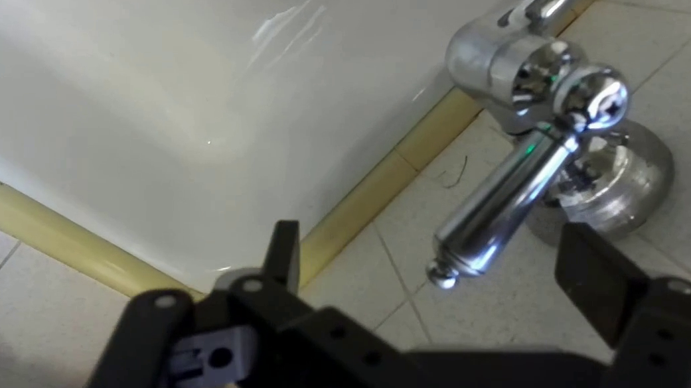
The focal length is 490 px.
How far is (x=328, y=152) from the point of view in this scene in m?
0.397

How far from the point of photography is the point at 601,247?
139mm

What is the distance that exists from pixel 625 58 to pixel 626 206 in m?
0.111

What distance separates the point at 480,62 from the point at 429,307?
147mm

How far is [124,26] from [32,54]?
0.260 feet

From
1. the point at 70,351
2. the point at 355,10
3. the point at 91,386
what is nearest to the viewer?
the point at 91,386

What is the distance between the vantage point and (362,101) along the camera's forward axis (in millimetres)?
392

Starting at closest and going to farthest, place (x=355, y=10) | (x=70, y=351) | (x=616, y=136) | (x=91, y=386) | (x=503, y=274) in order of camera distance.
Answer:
1. (x=91, y=386)
2. (x=616, y=136)
3. (x=503, y=274)
4. (x=70, y=351)
5. (x=355, y=10)

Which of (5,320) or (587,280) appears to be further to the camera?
(5,320)

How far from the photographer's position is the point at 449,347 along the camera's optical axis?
250 millimetres

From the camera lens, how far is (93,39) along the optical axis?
43.3cm

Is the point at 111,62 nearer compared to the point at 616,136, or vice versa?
the point at 616,136

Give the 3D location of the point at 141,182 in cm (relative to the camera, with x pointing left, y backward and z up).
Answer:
(17.7, -41.7, 1.0)

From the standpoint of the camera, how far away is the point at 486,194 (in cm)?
14.9

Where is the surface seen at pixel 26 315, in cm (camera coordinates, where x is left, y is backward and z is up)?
(23.2, -35.1, -8.8)

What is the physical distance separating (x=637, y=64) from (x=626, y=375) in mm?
246

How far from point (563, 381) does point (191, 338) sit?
7.5cm

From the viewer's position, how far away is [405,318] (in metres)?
0.287

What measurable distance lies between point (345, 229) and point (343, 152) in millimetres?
61

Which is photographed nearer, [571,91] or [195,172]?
[571,91]

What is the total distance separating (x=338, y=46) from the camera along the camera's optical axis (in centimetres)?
47.1

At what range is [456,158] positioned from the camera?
340mm

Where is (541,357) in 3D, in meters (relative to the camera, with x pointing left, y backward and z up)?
(-0.038, -0.096, -0.032)
